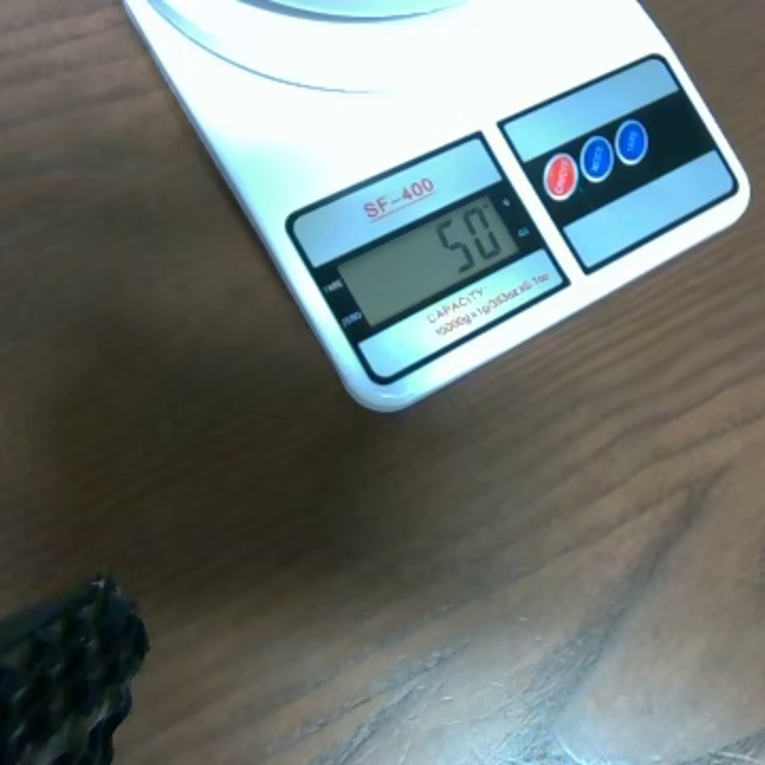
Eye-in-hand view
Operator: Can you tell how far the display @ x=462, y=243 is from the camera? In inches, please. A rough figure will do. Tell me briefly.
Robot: In this image, the depth of the display @ x=462, y=243 is roughly 8 in.
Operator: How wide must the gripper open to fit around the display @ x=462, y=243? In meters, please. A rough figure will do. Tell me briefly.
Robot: The display @ x=462, y=243 measures 0.02 m across.
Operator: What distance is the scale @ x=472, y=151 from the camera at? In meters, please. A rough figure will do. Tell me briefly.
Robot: Relative to the camera, the scale @ x=472, y=151 sits at a depth of 0.21 m.
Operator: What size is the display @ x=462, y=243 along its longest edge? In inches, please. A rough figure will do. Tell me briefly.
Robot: The longest visible dimension of the display @ x=462, y=243 is 2 in.
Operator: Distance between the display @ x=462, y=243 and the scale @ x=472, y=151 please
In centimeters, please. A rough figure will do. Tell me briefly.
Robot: The segment joining the display @ x=462, y=243 and the scale @ x=472, y=151 has a length of 3 cm.
